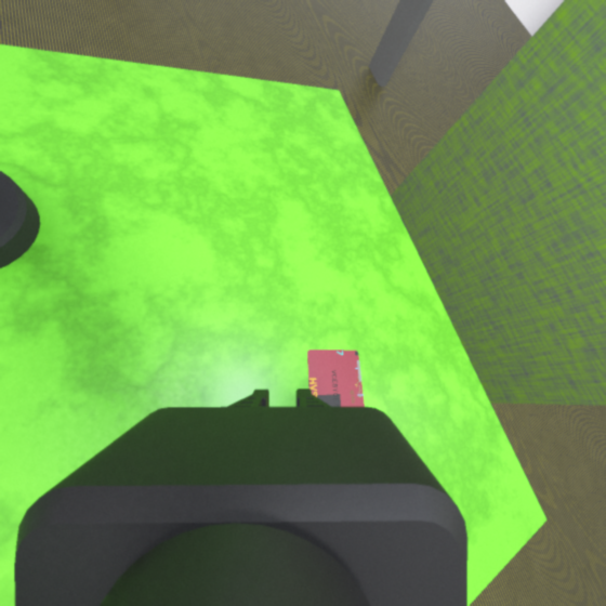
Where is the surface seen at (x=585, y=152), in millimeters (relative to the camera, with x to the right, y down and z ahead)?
(447, -239, 404)

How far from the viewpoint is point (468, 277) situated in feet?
2.014

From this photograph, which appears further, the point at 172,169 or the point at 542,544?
the point at 542,544

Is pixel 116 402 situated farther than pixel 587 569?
No

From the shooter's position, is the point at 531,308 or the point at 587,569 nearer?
the point at 531,308

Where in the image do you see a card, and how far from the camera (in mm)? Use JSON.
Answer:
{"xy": [336, 377], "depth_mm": 238}

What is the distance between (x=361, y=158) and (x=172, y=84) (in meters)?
0.244

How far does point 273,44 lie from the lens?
142.0 centimetres

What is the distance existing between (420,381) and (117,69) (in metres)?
0.462

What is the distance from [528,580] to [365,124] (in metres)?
2.090

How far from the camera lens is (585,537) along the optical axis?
3.321ft

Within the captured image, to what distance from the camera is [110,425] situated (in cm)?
17.5

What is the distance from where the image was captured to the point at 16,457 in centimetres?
15.6

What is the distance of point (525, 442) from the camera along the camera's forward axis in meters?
1.072

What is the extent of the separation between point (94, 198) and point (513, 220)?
26.32 inches

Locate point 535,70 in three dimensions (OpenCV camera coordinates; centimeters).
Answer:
(39.5, -39.5, 43.5)

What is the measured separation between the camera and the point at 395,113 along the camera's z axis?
159.4 centimetres

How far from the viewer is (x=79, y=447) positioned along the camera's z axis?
16.6cm
